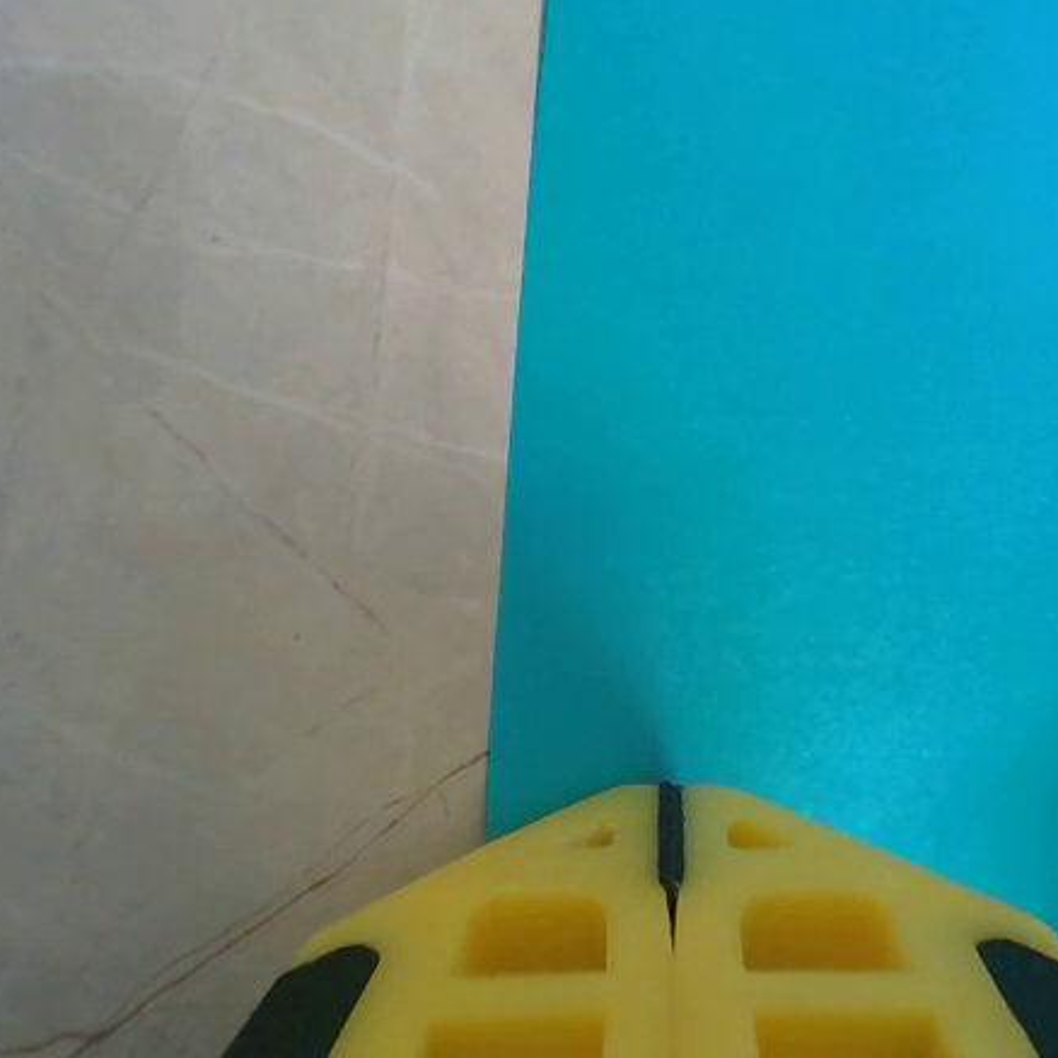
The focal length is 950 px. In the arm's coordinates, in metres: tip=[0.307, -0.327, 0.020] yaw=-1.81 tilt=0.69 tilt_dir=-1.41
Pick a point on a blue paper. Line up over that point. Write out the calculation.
Blue paper: pixel (911, 182)
Where the gripper would land: (656, 828)
Error right in the picture: about 0.032 m
Error up in the picture: about 0.064 m
Picture right, in the arm's axes = (cos(yaw), sin(yaw)) = (cos(-1.81), sin(-1.81)) = (-0.237, -0.972)
Picture up, in the arm's axes = (-sin(yaw), cos(yaw)) = (0.972, -0.237)
Move = error right * picture right + error up * picture up = 0.032 * (-0.237, -0.972) + 0.064 * (0.972, -0.237) = (0.055, -0.046) m
Target = tip + move = (0.307, -0.327) + (0.055, -0.046) = (0.362, -0.373) m
Distance to move = sqrt(0.055^2 + (-0.046)^2) = 0.072 m
Lined up already (within 0.02 m)? 0.072 >= 0.02, so no
